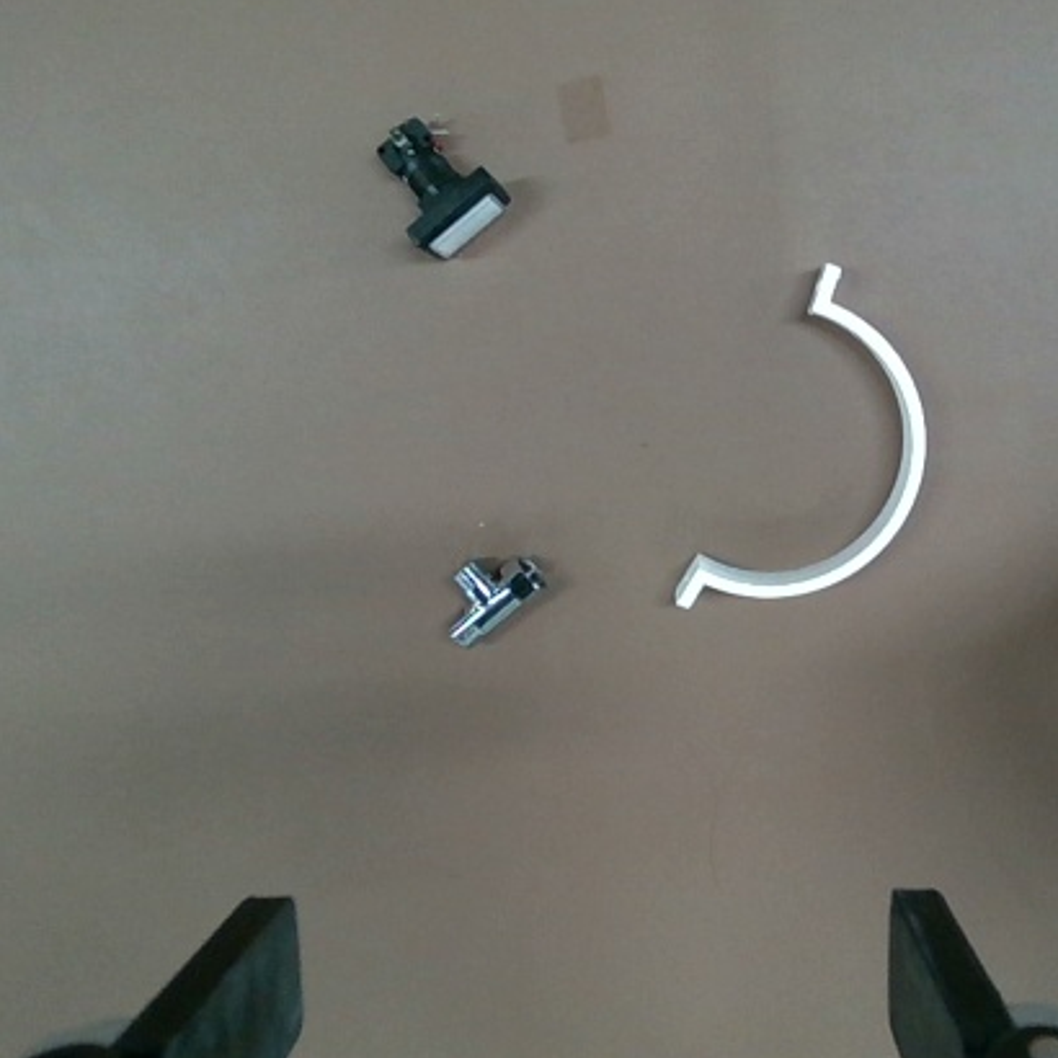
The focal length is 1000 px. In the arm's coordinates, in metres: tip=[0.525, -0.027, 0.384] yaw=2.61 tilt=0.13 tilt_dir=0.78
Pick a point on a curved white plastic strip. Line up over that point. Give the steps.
Curved white plastic strip: at (762, 584)
Where the gripper would land: (667, 501)
Error right in the image ≈ 0.051 m
Error up in the image ≈ -0.043 m
Image right, in the arm's axes = (cos(yaw), sin(yaw)) = (cos(2.61), sin(2.61)) = (-0.862, 0.507)
Image up, in the arm's axes = (-sin(yaw), cos(yaw)) = (-0.507, -0.862)
Move = error right × image right + error up × image up = 0.051 × (-0.862, 0.507) + (-0.043) × (-0.507, -0.862) = (-0.022, 0.063) m
New position = tip + move = (0.525, -0.027) + (-0.022, 0.063) = (0.503, 0.036) m
Distance to move = √((-0.022)² + 0.063²) = 0.067 m
Lined up before the move (within 0.02 m)? 0.067 ≥ 0.02, so no
